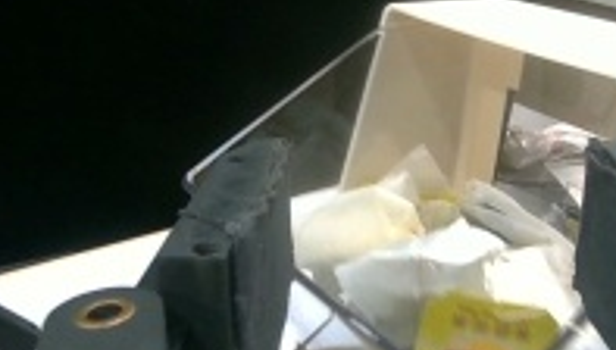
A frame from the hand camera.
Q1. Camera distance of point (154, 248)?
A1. It's about 55.0 centimeters away.

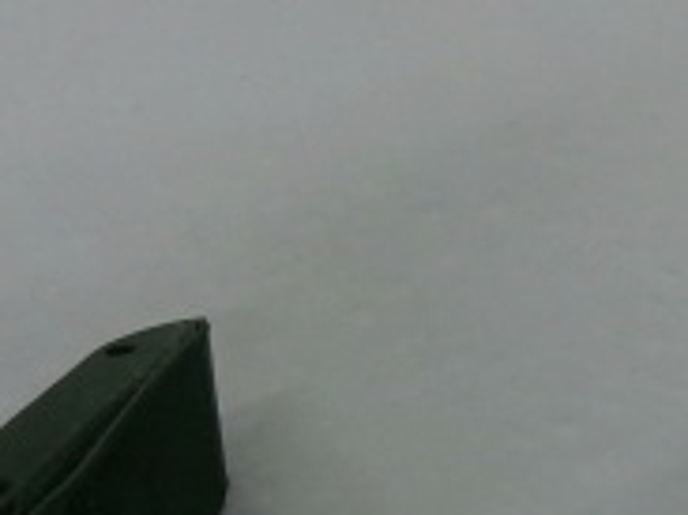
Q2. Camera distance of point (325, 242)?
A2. It's about 14.7 centimeters away.

